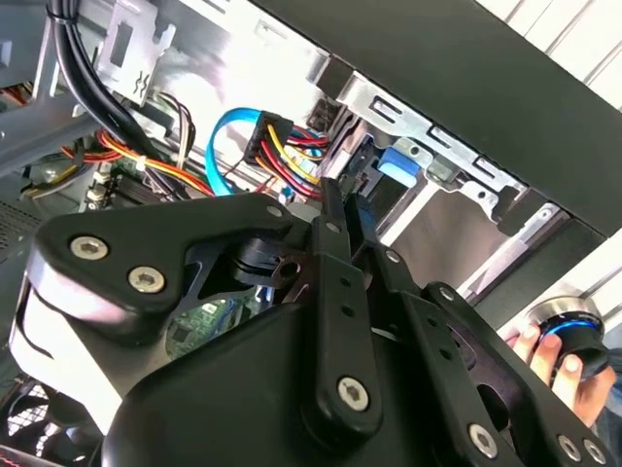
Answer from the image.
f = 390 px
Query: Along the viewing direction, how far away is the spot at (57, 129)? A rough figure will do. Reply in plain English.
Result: Estimated at 239 mm.
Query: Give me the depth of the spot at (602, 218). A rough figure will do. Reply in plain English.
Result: Looks like 147 mm.
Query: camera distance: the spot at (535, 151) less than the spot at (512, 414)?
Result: no
